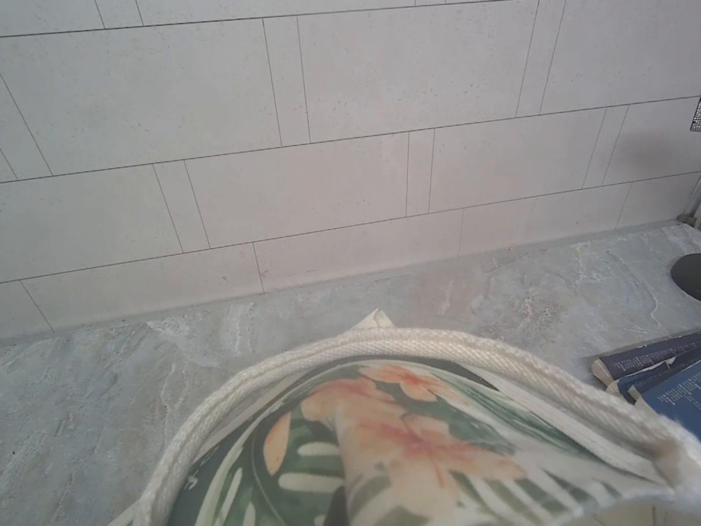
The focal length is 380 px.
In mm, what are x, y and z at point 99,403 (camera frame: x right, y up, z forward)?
(-289, -152, 444)

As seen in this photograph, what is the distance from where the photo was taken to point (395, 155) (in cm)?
53.2

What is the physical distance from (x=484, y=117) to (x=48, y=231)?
0.58 meters

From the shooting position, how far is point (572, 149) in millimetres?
577

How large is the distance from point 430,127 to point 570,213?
30.4cm

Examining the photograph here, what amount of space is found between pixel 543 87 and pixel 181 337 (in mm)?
585

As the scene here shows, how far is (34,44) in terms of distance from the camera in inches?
15.76

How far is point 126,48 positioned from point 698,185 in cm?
89.0

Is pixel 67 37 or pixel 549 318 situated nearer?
pixel 67 37

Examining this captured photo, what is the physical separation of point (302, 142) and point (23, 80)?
290mm

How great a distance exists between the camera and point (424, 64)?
47.8 centimetres

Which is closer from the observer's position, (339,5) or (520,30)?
(339,5)

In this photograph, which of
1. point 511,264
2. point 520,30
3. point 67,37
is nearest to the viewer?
point 67,37

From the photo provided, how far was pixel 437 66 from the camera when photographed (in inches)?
18.97

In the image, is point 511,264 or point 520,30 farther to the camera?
point 511,264

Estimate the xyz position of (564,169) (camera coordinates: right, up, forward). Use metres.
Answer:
(0.335, 0.136, 0.591)

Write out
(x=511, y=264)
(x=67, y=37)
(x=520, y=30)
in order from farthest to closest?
(x=511, y=264) → (x=520, y=30) → (x=67, y=37)

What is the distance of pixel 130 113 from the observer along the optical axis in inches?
17.59

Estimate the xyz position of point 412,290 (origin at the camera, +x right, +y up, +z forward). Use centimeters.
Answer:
(9.2, -4.0, 56.1)

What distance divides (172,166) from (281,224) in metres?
0.15

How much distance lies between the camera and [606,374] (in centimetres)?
40.7

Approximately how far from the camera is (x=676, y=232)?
634 mm

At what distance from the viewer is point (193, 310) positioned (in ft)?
1.83
